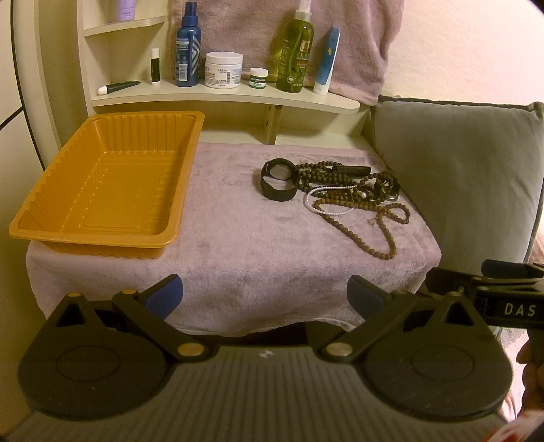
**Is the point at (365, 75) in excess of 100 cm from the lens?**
No

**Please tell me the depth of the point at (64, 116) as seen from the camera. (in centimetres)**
Looking through the camera, the point at (64, 116) is about 40.0 cm away.

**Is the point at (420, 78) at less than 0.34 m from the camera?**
No

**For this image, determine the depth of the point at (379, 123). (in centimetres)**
Relative to the camera, the point at (379, 123) sits at a depth of 45.9 cm.

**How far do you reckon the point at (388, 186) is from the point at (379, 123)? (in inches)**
The straight-line distance between the point at (388, 186) and the point at (379, 123) is 7.3 in.

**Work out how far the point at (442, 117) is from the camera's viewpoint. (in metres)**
The depth of the point at (442, 117) is 0.327 m.

